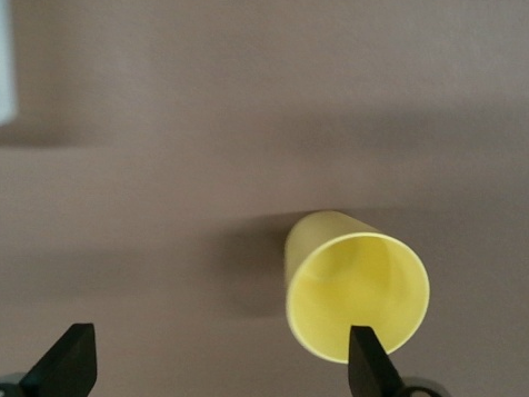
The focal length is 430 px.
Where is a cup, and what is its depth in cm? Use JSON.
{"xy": [356, 295], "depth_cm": 28.0}
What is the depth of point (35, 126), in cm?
28.0
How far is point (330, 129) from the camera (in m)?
0.290
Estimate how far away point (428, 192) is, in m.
0.304
